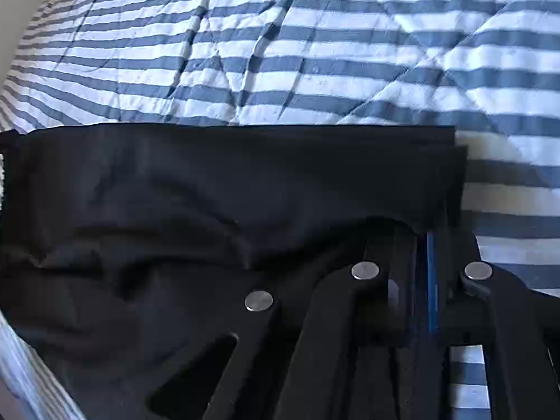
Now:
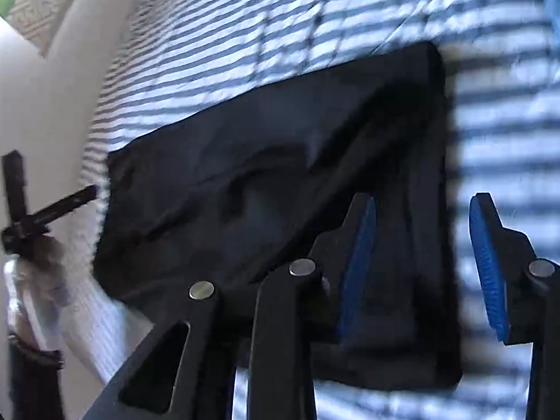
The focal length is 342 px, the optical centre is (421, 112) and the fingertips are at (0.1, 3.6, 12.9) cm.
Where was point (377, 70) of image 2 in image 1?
[373, 169]
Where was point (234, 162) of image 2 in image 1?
[137, 221]
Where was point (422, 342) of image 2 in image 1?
out of view
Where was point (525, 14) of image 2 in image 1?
out of view
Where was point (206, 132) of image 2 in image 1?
[106, 162]
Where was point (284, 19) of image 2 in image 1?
[225, 16]
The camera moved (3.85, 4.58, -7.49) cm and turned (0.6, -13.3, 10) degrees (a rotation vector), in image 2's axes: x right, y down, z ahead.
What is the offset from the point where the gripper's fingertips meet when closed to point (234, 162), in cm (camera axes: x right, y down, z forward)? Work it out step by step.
Same point in image 1: (137, 221)
Lens distortion: too large to triangulate
Estimated depth ~ 24.0 cm
Right of the camera ~ -14.8 cm
Down from the camera ~ 3.9 cm
From the fingertips = (right, down, depth) - fingertips = (-14.8, 3.9, 24.0) - (0.1, 3.6, 12.9) = (-14.9, 0.3, 11.1) cm
Between the fingers? no
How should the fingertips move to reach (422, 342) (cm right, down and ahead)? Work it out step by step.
Same point in image 1: out of view, so can't triangulate
Estimated depth ~ 14.1 cm
Right of the camera ~ 0.1 cm
Down from the camera ~ 11.4 cm
From the fingertips = (right, down, depth) - fingertips = (0.1, 11.4, 14.1) - (0.1, 3.6, 12.9) = (0.0, 7.8, 1.2) cm
Between the fingers? no
